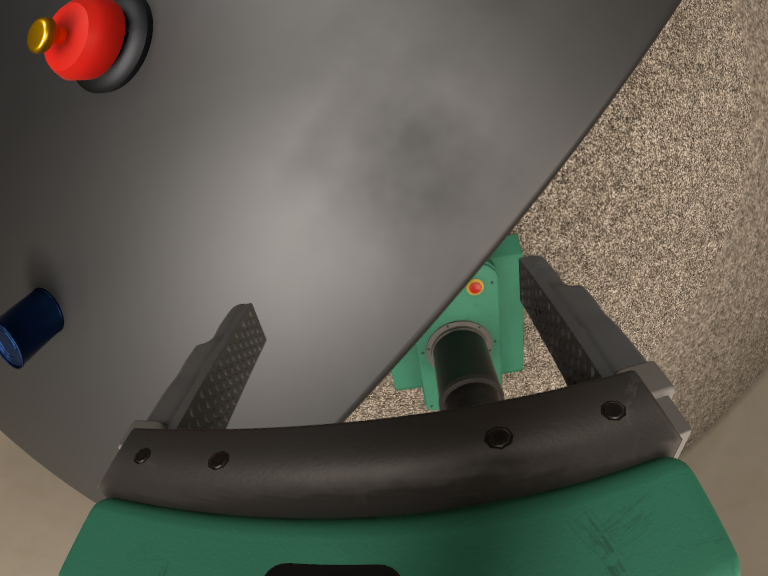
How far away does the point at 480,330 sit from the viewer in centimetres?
104.4

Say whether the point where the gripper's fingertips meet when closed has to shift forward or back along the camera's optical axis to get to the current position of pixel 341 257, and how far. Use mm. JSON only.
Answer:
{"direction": "forward", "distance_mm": 137}

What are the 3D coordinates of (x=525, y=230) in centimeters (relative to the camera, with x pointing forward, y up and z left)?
(115.8, 18.7, -46.0)

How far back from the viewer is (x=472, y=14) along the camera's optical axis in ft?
0.672

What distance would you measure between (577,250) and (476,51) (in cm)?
113.9

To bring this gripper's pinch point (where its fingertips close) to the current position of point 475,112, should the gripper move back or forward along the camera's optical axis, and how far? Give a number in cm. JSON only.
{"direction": "forward", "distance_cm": 8.5}

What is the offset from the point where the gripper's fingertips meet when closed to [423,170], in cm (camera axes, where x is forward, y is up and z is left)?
(10.5, 8.9, -2.8)

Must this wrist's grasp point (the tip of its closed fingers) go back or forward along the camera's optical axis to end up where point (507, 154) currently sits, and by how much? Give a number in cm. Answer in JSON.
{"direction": "forward", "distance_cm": 9.7}

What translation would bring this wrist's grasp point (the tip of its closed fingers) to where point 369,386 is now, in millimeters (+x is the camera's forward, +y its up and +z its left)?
(197, -88, 14)

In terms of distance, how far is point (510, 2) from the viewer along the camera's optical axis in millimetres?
198

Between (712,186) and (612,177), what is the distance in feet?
1.687

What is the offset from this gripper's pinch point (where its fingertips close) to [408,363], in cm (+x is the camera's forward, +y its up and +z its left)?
(109.3, -24.8, -8.2)

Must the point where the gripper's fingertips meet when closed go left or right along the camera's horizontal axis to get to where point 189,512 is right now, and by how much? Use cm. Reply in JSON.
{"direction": "left", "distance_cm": 3.4}

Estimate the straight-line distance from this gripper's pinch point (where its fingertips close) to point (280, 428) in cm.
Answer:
9.1

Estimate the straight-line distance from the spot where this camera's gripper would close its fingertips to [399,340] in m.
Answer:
0.176

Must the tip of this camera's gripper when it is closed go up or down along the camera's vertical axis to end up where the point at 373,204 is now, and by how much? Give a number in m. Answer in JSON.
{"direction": "up", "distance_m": 0.067}

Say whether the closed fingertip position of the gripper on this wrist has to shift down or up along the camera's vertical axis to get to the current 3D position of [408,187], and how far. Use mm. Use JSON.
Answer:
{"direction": "up", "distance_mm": 78}

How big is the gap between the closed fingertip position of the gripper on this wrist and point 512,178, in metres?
0.165

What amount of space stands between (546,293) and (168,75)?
29.3cm

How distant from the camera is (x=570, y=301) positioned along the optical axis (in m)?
0.106
